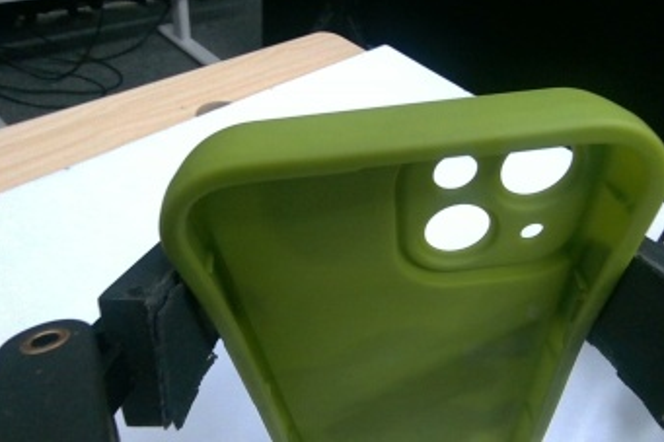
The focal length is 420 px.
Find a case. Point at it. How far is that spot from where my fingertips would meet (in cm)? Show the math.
Where the fingertips would meet: pixel (398, 236), depth ≈ 11.4 cm
Case: pixel (417, 296), depth ≈ 8.6 cm
Ahead = object depth − fingertip depth = 8.6 − 11.4 = -2.8 cm
Right of the fingertips ≈ 0.2 cm
Down from the fingertips ≈ 1.0 cm
Total distance = √(ahead² + right² + down²) = √((-2.8)² + 0.2² + 1.0²) = 3.0 cm
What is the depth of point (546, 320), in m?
0.092
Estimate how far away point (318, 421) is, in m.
0.114
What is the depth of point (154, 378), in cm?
6.8
